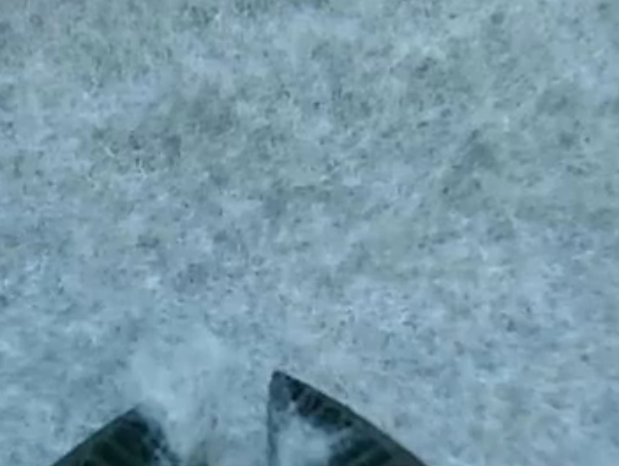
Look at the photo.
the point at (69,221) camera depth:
0.14m
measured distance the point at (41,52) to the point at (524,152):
0.09m
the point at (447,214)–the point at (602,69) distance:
0.03m
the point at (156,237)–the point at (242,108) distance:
0.03m
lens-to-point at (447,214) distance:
0.13m
